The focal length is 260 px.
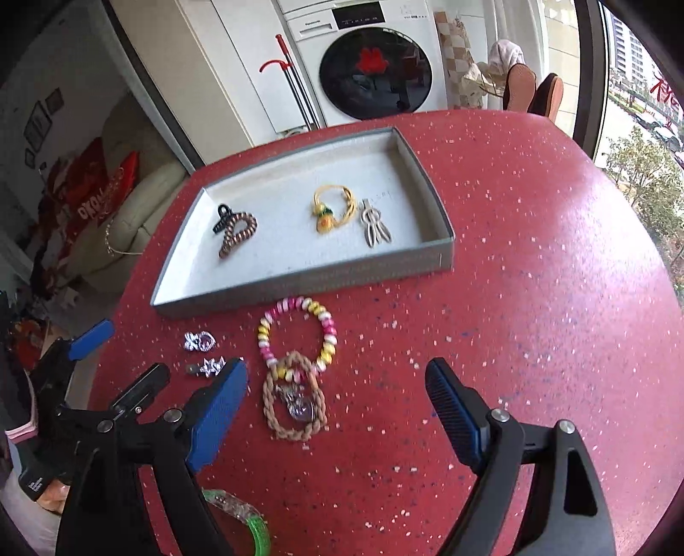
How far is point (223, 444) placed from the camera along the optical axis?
0.168 metres

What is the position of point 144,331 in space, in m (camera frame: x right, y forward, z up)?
(-0.240, 0.266, -0.049)

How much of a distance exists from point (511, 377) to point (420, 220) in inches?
6.08

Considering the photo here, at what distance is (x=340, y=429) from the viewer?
156mm

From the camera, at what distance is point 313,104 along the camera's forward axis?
0.996 metres

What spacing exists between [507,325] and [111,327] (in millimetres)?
340

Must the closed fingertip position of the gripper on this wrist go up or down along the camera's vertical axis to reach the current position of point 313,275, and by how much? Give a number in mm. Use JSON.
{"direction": "up", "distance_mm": 49}

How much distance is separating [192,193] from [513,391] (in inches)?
22.10

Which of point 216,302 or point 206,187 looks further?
point 206,187

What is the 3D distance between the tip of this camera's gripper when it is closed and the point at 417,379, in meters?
0.065

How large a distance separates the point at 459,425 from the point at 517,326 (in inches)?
4.82

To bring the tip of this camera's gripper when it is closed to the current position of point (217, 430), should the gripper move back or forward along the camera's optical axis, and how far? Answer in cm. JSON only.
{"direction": "back", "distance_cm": 5.4}

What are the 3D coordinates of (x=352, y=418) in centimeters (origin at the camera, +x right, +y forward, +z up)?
(1.2, 15.8, -8.2)

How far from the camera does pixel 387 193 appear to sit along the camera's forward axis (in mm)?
257

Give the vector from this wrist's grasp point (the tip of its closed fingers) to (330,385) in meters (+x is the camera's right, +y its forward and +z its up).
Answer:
(-0.004, 0.045, -0.028)

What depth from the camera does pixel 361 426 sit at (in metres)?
0.154

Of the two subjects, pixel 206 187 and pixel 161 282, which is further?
pixel 206 187

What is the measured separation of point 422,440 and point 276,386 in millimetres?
103

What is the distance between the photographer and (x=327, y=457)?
0.485 ft

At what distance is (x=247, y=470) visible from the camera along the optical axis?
0.502 feet

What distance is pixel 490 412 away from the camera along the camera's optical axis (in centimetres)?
6.9

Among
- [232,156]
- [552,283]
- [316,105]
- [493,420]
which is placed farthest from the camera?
[316,105]

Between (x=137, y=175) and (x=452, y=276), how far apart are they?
1.578 metres

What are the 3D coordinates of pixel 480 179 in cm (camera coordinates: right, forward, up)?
(16.1, 24.1, 12.5)

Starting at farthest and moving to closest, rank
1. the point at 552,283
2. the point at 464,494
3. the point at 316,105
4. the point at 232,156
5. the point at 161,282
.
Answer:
the point at 316,105 > the point at 232,156 > the point at 161,282 > the point at 552,283 > the point at 464,494

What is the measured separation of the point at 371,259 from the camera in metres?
0.180
